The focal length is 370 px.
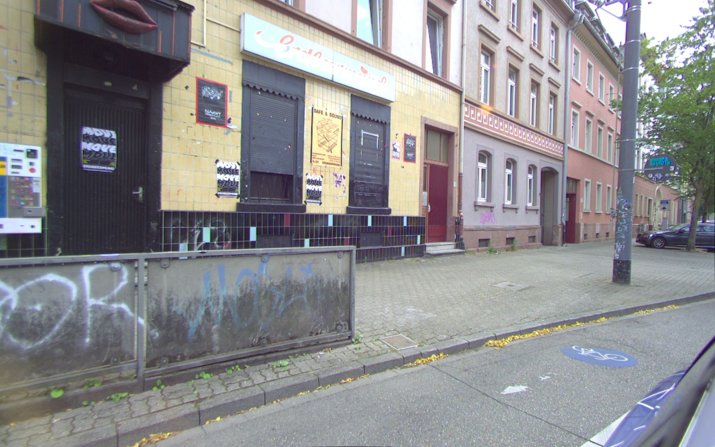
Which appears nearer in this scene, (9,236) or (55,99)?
(9,236)

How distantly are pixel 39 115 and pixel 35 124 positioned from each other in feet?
0.43

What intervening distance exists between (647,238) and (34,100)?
26434mm

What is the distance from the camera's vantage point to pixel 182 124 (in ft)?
19.9

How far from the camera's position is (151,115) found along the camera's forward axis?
5799 mm

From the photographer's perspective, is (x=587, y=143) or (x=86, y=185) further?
(x=587, y=143)

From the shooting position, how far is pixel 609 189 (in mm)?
24370

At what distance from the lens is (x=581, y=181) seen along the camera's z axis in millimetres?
20802

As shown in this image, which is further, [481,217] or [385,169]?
[481,217]

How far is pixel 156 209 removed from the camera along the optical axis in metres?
5.83

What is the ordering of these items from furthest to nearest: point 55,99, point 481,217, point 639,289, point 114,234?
point 481,217
point 639,289
point 114,234
point 55,99

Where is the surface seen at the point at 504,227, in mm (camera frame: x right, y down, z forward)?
(5780, 285, 14093)

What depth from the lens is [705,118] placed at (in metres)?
19.0

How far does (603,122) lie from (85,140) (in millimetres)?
26910

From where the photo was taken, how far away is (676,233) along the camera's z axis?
65.7 ft

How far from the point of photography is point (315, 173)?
7938mm

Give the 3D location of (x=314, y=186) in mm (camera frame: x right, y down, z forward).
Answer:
(-821, -687, 7978)

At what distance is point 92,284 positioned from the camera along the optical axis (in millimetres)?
4900

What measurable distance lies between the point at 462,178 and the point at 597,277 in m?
4.62

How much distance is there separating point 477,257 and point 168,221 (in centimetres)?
831

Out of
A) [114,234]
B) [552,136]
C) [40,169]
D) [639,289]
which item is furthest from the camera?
[552,136]

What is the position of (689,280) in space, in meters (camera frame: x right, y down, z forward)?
(8.01, 1.40, 8.81)

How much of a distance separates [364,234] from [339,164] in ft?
5.99
